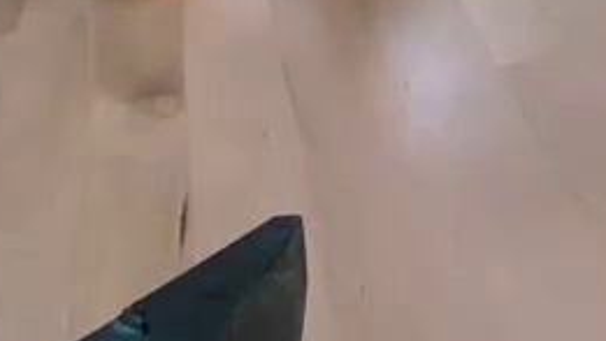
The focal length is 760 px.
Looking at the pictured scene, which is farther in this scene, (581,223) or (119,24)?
(119,24)

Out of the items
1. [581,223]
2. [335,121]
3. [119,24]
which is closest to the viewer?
[581,223]

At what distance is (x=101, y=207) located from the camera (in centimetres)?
32.3

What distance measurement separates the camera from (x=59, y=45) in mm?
421

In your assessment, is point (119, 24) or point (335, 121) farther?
point (119, 24)

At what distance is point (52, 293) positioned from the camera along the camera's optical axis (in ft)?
0.973

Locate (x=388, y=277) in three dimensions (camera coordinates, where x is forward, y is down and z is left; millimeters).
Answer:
(263, 37, -31)

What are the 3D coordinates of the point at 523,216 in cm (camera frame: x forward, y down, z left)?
(26.5, 1.7, -8.0)

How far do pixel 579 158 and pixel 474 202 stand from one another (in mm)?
45

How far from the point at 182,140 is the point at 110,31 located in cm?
11.0

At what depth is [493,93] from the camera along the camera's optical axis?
31.4cm

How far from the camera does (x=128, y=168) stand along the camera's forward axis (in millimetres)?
336

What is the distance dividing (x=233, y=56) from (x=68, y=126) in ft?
0.270

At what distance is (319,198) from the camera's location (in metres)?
0.297

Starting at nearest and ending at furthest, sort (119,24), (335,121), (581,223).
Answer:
(581,223), (335,121), (119,24)

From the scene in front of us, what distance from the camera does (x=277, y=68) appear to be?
362 millimetres

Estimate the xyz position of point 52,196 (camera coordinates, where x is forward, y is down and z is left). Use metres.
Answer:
(0.336, 0.010, 0.103)

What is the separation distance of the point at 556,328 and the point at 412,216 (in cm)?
6.9

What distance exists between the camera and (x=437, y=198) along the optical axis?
0.282m

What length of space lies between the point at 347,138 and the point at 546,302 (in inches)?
4.45

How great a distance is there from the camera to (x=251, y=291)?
0.274 feet
